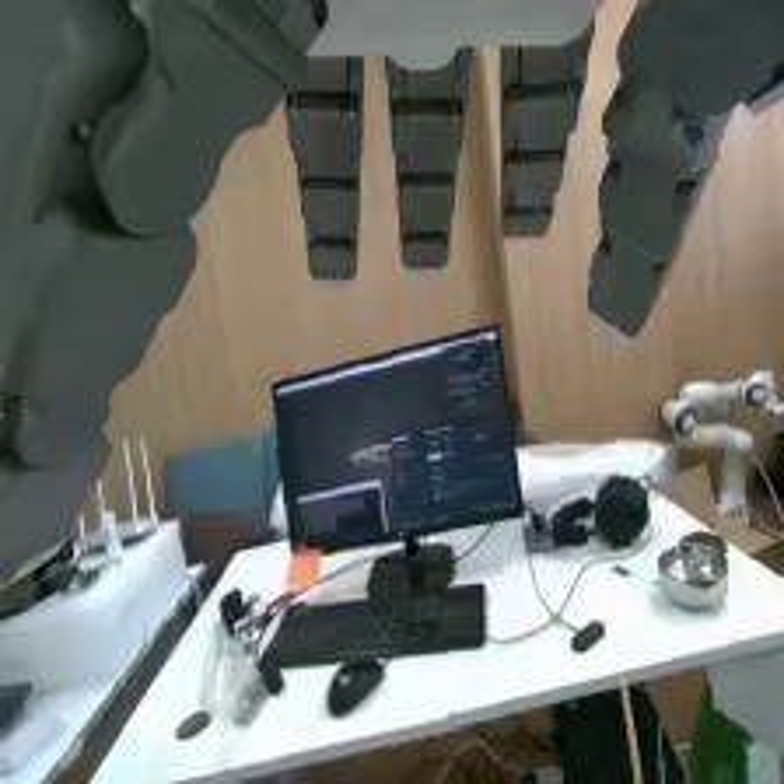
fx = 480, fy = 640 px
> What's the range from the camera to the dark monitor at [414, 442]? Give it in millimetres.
~1088mm
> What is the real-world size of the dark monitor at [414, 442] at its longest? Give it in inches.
~21.1in
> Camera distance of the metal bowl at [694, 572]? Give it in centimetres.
~81.7cm
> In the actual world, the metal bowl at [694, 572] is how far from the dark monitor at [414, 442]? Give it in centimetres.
~56.3cm
